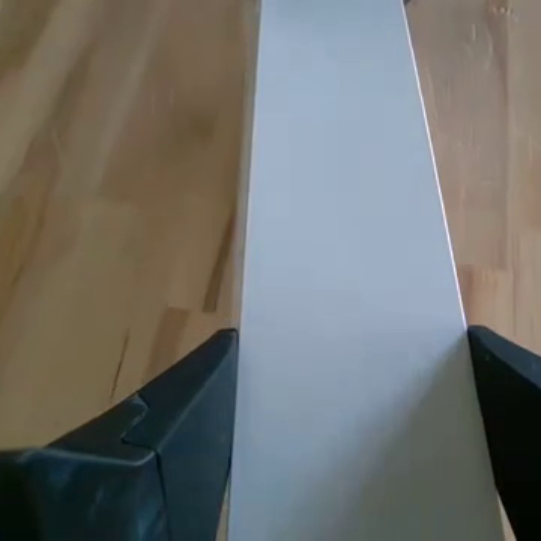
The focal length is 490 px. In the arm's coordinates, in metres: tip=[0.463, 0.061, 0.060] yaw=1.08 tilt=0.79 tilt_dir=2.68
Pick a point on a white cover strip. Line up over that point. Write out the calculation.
White cover strip: pixel (343, 226)
Where the gripper would land: (358, 355)
Gap right in the image ≈ -0.003 m
Gap up in the image ≈ 0.028 m
Image right, in the arm's axes = (cos(yaw), sin(yaw)) = (cos(1.08), sin(1.08)) = (0.471, 0.882)
Image up, in the arm's axes = (-sin(yaw), cos(yaw)) = (-0.882, 0.471)
Move = gap right · image right + gap up · image up = -0.003 · (0.471, 0.882) + 0.028 · (-0.882, 0.471) = (-0.026, 0.011) m
New position = tip + move = (0.463, 0.061) + (-0.026, 0.011) = (0.437, 0.072) m
Length of the move = √((-0.026)² + 0.011²) = 0.028 m
Lined up before moving (within 0.02 m)? 0.028 ≥ 0.02, so no
